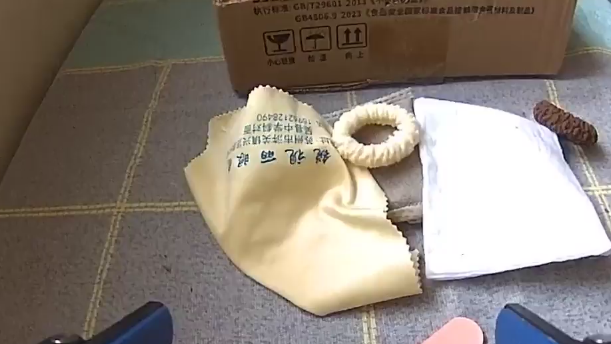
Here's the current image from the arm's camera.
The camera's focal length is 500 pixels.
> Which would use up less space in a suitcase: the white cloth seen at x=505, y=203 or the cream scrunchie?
The cream scrunchie.
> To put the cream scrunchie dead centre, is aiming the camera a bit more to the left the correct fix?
No.
